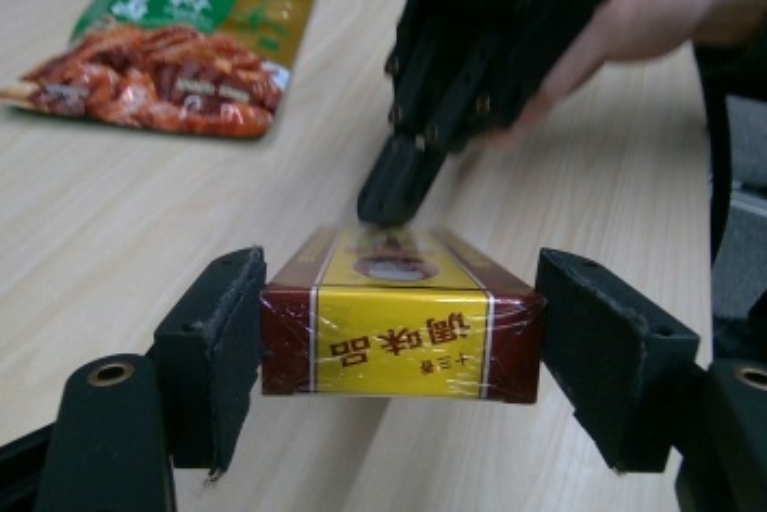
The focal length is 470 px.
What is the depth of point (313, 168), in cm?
25.9
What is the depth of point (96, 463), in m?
0.050
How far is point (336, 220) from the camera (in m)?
0.238
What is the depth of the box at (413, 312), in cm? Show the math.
Actual size ≈ 4.9 cm
Edges: (262, 308), (541, 317)
Size in the image = √((541 - 262)² + (317 - 308)²) = 279 px
Depth = focal length · actual size / size in the image = 470 · 4.9 / 279 = 8.3 cm
